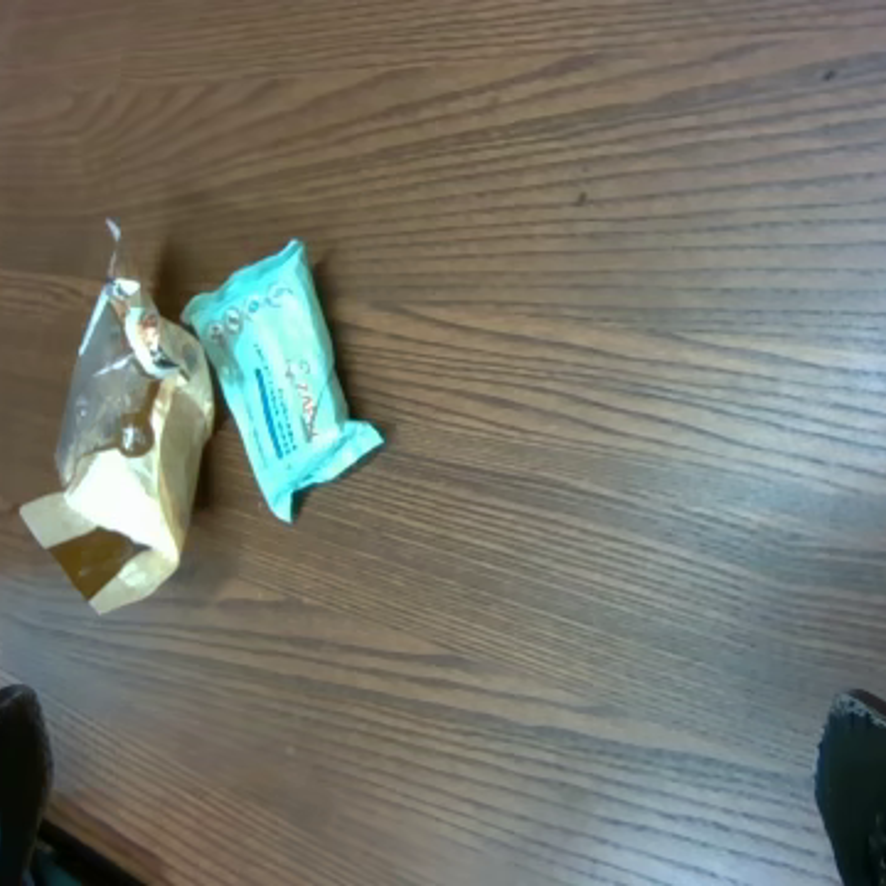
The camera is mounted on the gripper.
> Spin the picture a full turn in its own plane. Which side of the brown packet at pixel (109,525) is the teal packet at pixel (257,321) on then, left or right?
right
> In which direction, rightward or leftward from the camera, would a sideways sweep of the teal packet at pixel (257,321) bring it into contact with the brown packet at pixel (109,525)?
leftward
